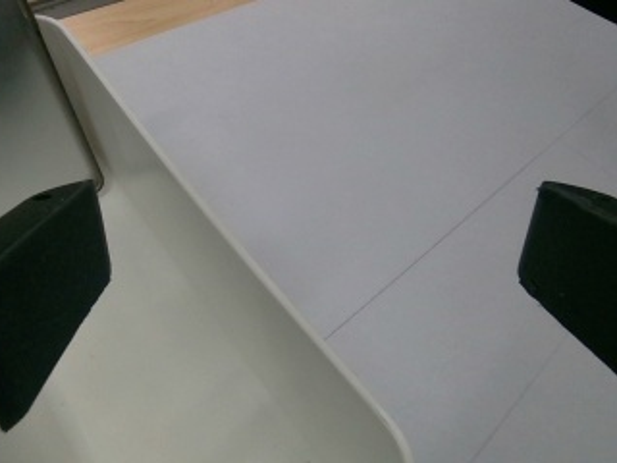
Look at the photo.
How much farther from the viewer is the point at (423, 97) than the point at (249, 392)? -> 16.1 centimetres more distance.
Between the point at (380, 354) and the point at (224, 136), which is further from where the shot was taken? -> The point at (224, 136) sits farther back.
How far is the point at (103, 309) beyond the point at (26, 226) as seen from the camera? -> 15.7 centimetres, approximately.
